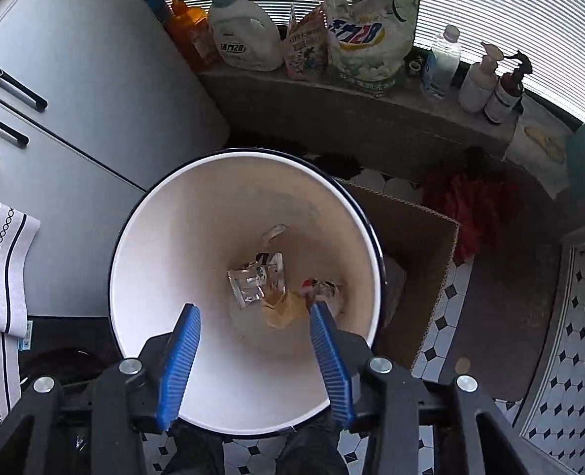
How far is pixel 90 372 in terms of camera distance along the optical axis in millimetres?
589

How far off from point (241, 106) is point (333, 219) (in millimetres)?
656

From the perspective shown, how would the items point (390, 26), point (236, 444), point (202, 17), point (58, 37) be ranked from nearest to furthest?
point (58, 37)
point (390, 26)
point (202, 17)
point (236, 444)

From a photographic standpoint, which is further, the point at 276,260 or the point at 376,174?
the point at 376,174

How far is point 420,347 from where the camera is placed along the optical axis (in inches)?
16.61

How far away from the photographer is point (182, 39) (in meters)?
0.563

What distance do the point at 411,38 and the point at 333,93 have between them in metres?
0.236

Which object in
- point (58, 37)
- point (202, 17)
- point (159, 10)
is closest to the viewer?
point (58, 37)

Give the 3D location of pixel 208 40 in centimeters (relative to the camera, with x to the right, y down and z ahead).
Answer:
(-18.6, -47.0, 58.8)

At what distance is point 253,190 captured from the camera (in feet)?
1.012

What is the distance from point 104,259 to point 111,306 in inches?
16.21

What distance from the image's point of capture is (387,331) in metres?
0.687

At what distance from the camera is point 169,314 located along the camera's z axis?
1.035ft

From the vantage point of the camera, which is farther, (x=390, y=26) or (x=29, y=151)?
(x=390, y=26)

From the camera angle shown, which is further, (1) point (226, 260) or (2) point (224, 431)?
(1) point (226, 260)

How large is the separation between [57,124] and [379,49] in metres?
0.579

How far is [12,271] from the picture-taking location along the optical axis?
324mm

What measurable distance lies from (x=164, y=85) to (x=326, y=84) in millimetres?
365

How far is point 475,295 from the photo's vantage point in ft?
2.704

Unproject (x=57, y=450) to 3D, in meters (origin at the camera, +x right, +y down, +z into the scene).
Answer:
(-0.050, 0.049, 0.039)

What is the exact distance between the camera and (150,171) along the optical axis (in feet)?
2.091

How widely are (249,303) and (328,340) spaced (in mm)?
349

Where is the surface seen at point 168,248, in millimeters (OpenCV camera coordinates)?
(-135, 13, 311)
